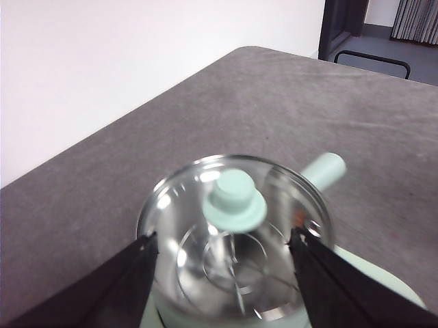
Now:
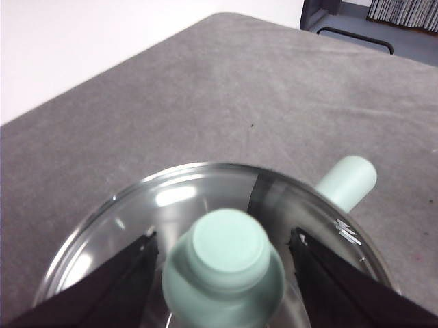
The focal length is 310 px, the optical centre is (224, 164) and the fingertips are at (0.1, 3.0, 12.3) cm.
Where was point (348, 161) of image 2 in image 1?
[325, 156]
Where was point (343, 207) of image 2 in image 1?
[316, 184]
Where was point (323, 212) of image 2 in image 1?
[299, 184]
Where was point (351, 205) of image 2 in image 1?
[324, 184]
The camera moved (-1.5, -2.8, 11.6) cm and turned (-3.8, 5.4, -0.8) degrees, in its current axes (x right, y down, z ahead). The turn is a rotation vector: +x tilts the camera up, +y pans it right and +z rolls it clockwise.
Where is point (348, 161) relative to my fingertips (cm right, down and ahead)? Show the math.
Match in image 1: (325, 156)
Lens distortion: small
Without the rotation = (325, 156) rotated by (3.8, -5.4, 0.8) degrees = (294, 137)
Shift in x = 294 - 348 = -54 px
Pixels from centre = 294 - 224 = 70 px
Depth = (focal length * move right - pixels from centre * move ahead) / shift = (310 * (-1.5) - 70 * 11.6) / (-54) = (-465 - 812) / (-54) = -1277 / (-54) = 23.6 cm
Right of the camera = (x - centre x) * depth / focal length = (348 - 224) * 23.6 / 310 = 9.4 cm
Down from the camera = (y - centre y) * depth / focal length = (161 - 164) * 23.6 / 310 = -0.2 cm
From the fingertips = (right, down, depth) - fingertips = (9.4, -0.2, 23.6) - (0.1, 3.0, 12.3) = (9.3, -3.2, 11.3) cm
Would closing now pinch that exact spot? no
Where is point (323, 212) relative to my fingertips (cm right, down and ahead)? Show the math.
Match in image 1: (299, 184)
Lens distortion: small
Without the rotation = (299, 184) rotated by (3.8, -5.4, 0.8) degrees = (268, 164)
Shift in x = 268 - 323 = -55 px
Pixels from centre = 268 - 224 = 44 px
Depth = (focal length * move right - pixels from centre * move ahead) / shift = (310 * (-1.5) - 44 * 11.6) / (-55) = (-465 - 510.4) / (-55) = -975.4 / (-55) = 17.7 cm
Right of the camera = (x - centre x) * depth / focal length = (323 - 224) * 17.7 / 310 = 5.7 cm
Down from the camera = (y - centre y) * depth / focal length = (212 - 164) * 17.7 / 310 = 2.7 cm
From the fingertips = (right, down, depth) - fingertips = (5.7, 2.7, 17.7) - (0.1, 3.0, 12.3) = (5.6, -0.3, 5.4) cm
Would closing now pinch that exact spot? no
